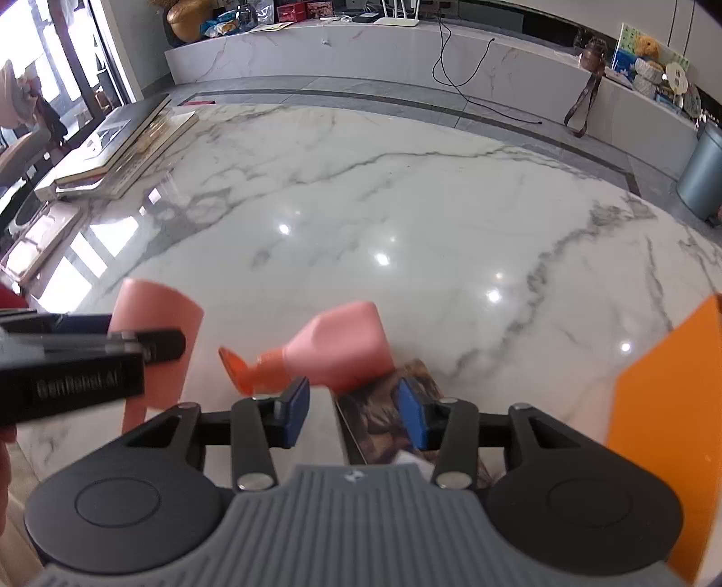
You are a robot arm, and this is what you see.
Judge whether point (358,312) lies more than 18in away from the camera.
no
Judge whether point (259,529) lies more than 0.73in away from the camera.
yes
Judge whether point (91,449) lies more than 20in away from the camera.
no
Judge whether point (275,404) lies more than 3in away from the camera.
yes
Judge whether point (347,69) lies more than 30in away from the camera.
yes
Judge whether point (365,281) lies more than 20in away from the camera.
no
